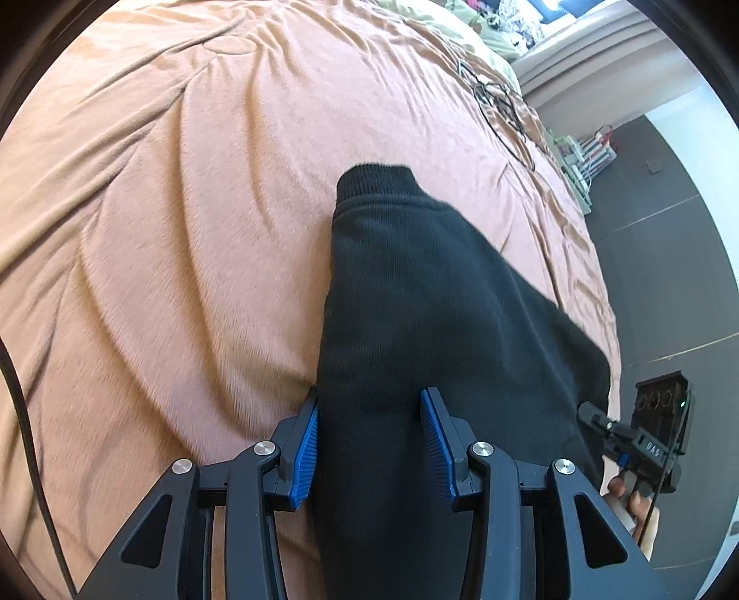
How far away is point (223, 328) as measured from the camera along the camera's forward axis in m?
0.10

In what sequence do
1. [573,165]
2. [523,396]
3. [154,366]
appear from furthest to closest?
[573,165], [523,396], [154,366]

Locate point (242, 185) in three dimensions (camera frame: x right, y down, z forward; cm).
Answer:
(-6.4, -6.7, 11.9)

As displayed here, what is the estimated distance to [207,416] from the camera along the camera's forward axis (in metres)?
0.09

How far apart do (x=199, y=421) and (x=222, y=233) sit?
0.08 meters

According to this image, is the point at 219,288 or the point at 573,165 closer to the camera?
the point at 219,288

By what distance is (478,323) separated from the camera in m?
0.12

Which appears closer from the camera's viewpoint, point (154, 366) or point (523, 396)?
point (154, 366)

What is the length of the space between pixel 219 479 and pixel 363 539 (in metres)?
0.06

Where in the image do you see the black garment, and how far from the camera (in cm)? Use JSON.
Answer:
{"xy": [444, 323], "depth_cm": 11.4}

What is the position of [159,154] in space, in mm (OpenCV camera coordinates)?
(-109, -85, 96)

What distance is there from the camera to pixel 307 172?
14.3cm

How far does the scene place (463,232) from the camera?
14.6 centimetres

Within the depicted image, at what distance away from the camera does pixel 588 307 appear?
0.36 m

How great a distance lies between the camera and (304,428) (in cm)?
8.6

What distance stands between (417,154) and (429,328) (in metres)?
0.17

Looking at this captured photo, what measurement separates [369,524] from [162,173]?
0.592ft

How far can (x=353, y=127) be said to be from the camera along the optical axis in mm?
176
